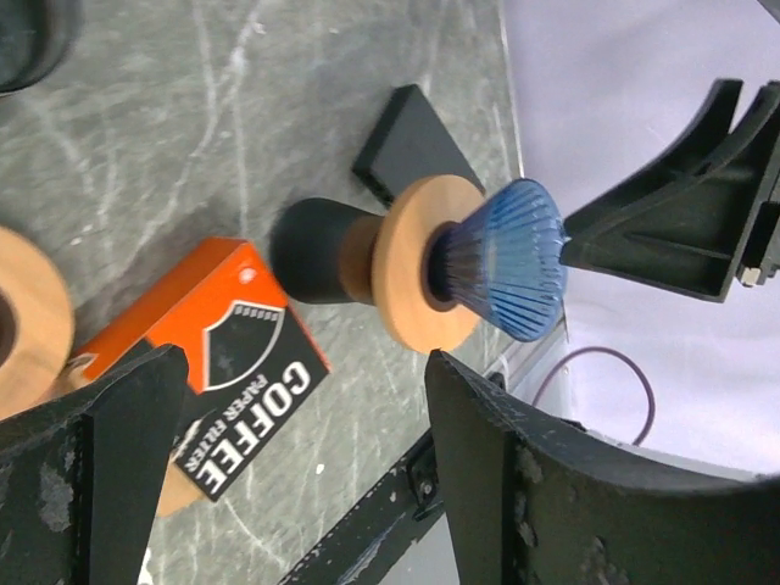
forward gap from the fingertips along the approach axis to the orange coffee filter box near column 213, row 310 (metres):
0.125
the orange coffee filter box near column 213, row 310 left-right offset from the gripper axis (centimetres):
left: 6.7
